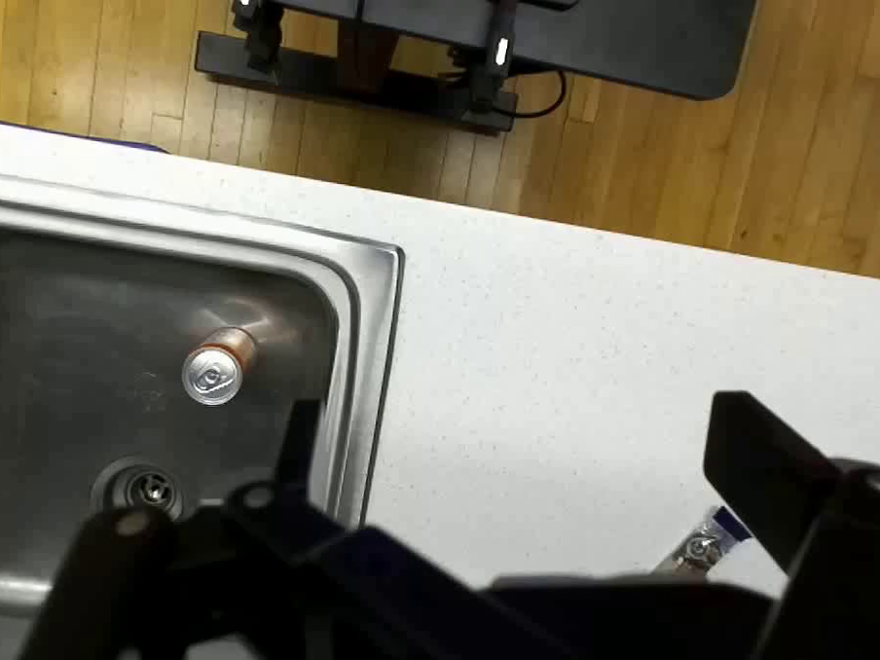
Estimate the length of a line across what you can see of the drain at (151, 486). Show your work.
Physical span ~ 9.4 cm
Edges: (96, 480), (186, 491)
Span in the image = sqrt((186 - 96)**2 + (491 - 480)**2) = 91 px
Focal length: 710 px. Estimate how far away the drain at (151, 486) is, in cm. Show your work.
Depth = focal length * physical span / span in the image = 710 * 9.4 / 91 = 73.3 cm
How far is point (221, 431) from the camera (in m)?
0.750
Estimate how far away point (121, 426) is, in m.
0.741
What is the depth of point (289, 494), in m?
0.118
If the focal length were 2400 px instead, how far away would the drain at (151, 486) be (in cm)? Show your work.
Depth = focal length * physical span / span in the image = 2400 * 9.4 / 91 = 247.9 cm
